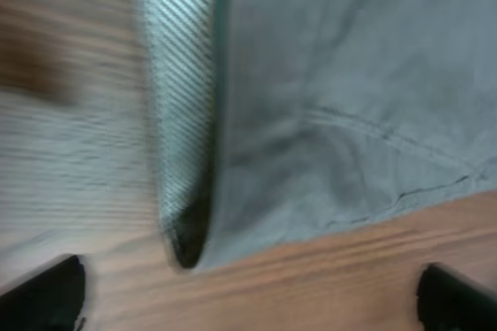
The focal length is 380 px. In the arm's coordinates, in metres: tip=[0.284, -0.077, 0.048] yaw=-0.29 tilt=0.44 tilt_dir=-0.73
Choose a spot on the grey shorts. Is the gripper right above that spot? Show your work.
Grey shorts: at (380, 72)
Where the gripper would land: (188, 144)
Gap right in the image ≈ 0.085 m
Gap up in the image ≈ 0.014 m
Image right, in the arm's axes = (cos(yaw), sin(yaw)) = (cos(-0.29), sin(-0.29)) = (0.958, -0.286)
Image up, in the arm's axes = (-sin(yaw), cos(yaw)) = (0.286, 0.958)
Move = gap right · image right + gap up · image up = 0.085 · (0.958, -0.286) + 0.014 · (0.286, 0.958) = (0.085, -0.011) m
Goal = tip + move = (0.284, -0.077) + (0.085, -0.011) = (0.369, -0.088) m
Length of the move = √(0.085² + (-0.011)²) = 0.086 m
Lined up (within 0.02 m)? 0.086 ≥ 0.02, so no
